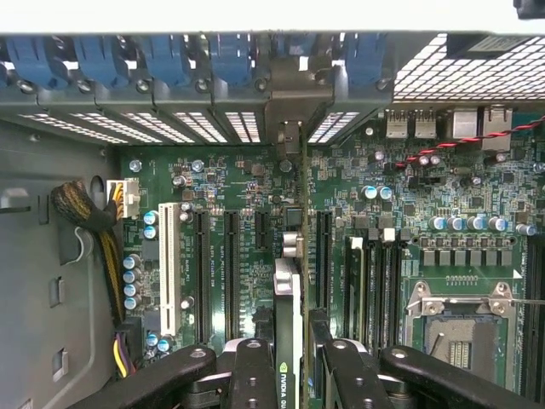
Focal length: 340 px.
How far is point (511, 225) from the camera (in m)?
0.226
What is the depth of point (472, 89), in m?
0.165
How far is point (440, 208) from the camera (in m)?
0.225
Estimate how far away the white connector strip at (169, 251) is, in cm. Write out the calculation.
Physical size ~ 8.5 cm
Opposite edges: (169, 203), (169, 335)
Apparent size = 335 - 203 = 132 px
Depth = focal length * physical size / apparent size = 340 * 8.5 / 132 = 21.9 cm
